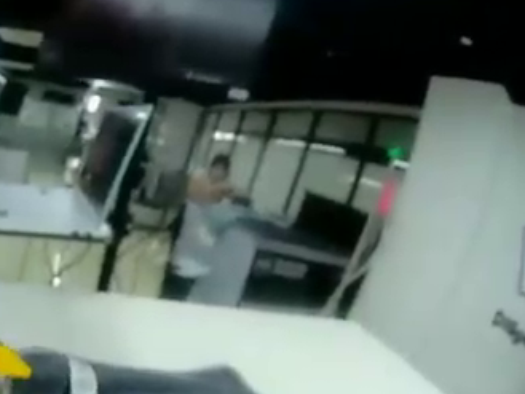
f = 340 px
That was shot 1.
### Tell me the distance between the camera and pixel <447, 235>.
From where the picture was taken, pixel <447, 235> is about 2.34 meters away.

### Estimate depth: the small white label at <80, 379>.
In this image, the depth of the small white label at <80, 379> is roughly 0.29 meters.

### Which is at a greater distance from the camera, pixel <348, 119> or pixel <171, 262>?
Of pixel <348, 119> and pixel <171, 262>, the one with the larger depth is pixel <348, 119>.

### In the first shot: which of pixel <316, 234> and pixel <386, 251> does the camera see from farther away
Of pixel <316, 234> and pixel <386, 251>, the one farther from the camera is pixel <316, 234>.

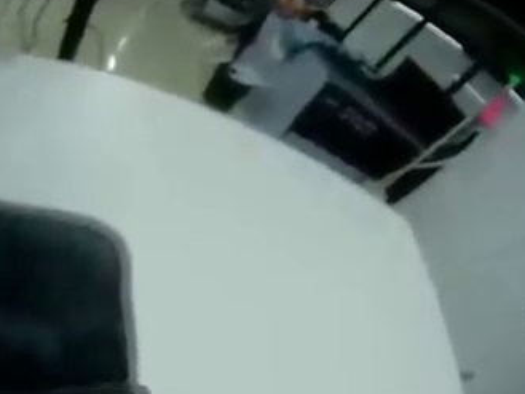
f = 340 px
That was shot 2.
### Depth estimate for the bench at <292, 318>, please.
The scene depth at the bench at <292, 318> is 0.32 meters.

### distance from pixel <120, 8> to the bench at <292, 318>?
In the real scene, pixel <120, 8> and the bench at <292, 318> are separated by 3.21 meters, point to point.

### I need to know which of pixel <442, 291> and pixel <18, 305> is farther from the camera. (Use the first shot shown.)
Of pixel <442, 291> and pixel <18, 305>, the one farther from the camera is pixel <442, 291>.

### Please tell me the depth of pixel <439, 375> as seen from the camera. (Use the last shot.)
From the lens, pixel <439, 375> is about 0.48 meters away.

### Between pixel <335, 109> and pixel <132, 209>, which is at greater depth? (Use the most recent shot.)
Measured from the camera, the farther of pixel <335, 109> and pixel <132, 209> is pixel <335, 109>.

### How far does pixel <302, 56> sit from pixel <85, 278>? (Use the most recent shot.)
A straight line from pixel <85, 278> to pixel <302, 56> would be 1.98 meters long.

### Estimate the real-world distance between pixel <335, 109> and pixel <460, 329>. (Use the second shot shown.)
distance from pixel <335, 109> to pixel <460, 329> is roughly 1.58 meters

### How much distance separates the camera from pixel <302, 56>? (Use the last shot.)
Seen from the camera, pixel <302, 56> lies at a depth of 1.92 meters.

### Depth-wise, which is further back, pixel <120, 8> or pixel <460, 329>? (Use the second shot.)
Of pixel <120, 8> and pixel <460, 329>, the one farther from the camera is pixel <120, 8>.

